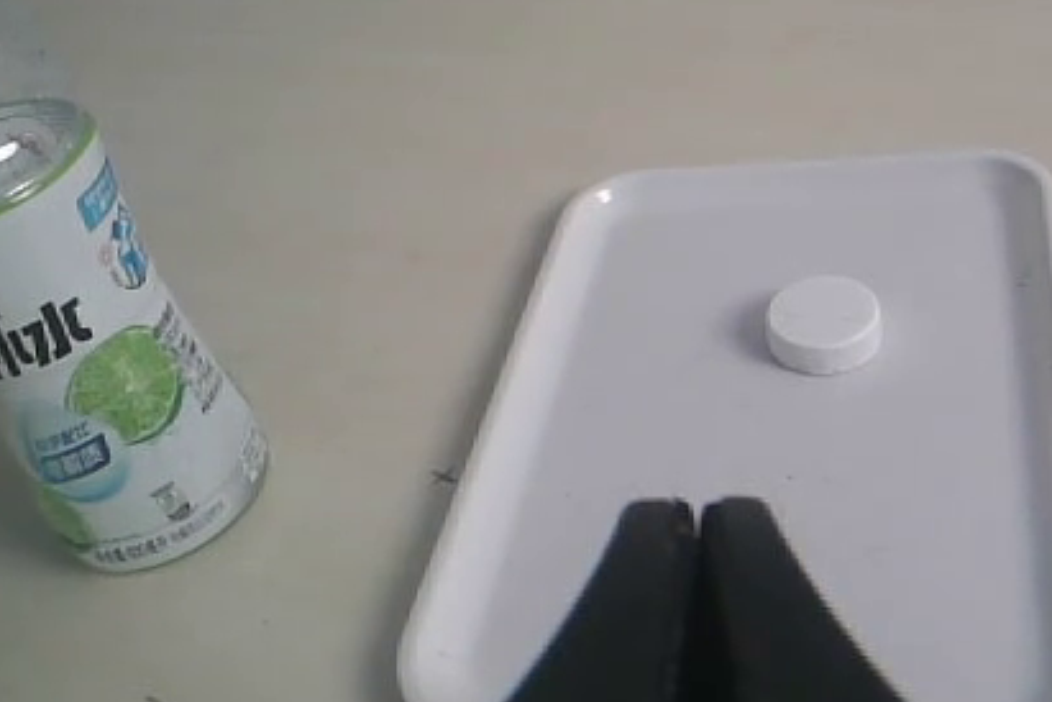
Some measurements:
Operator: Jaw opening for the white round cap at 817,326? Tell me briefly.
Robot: Somewhere near 4.0 centimeters.
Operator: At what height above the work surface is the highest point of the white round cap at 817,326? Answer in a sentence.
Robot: It reaches 1.7 centimeters.
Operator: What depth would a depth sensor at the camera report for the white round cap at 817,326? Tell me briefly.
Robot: Looks like 43.3 centimeters.
